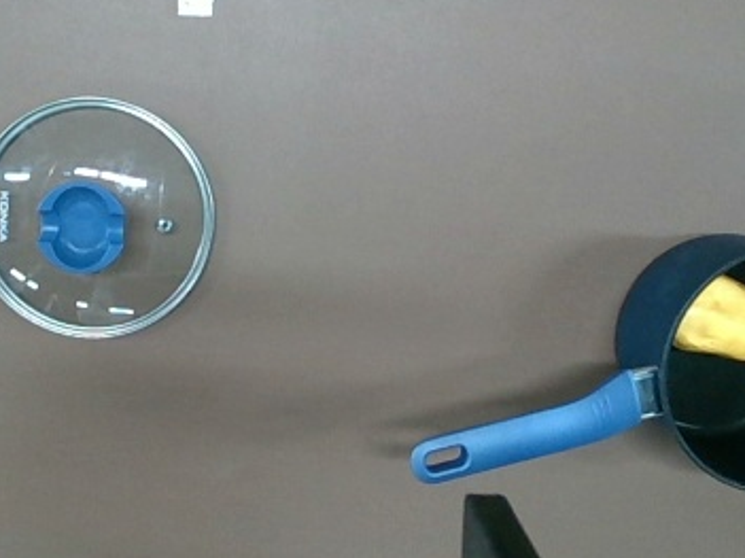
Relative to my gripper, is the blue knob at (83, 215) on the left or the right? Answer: Going by the photo, left.
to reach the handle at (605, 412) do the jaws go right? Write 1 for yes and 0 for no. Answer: 1
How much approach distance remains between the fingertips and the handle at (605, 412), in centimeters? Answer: 36.0 cm ahead.
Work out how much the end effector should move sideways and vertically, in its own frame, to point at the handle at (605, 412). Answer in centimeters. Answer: It's 22.4 cm right and 10.9 cm down in the gripper's frame.
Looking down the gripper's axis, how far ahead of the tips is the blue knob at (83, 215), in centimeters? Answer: About 38.4 cm along the axis.
